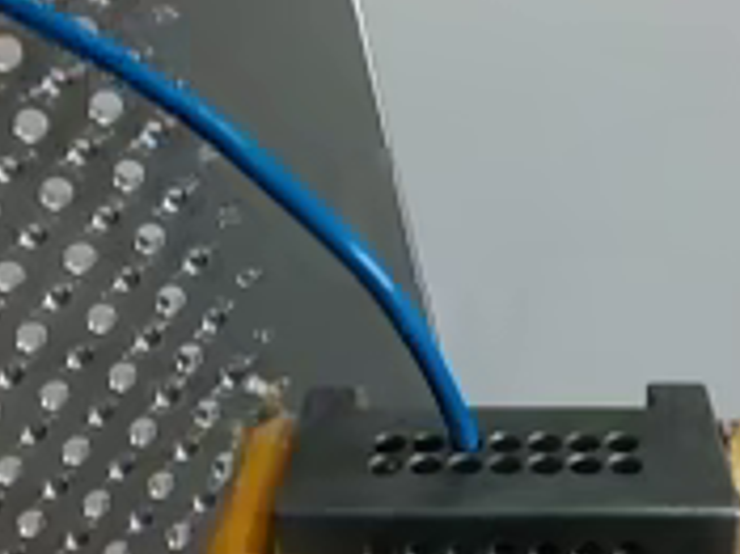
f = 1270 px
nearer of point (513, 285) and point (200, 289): Point (200, 289).
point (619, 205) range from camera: 111.5 centimetres.
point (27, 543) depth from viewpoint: 40.6 centimetres.
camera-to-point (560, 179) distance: 109.0 centimetres.
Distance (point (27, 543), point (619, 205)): 79.4 centimetres.
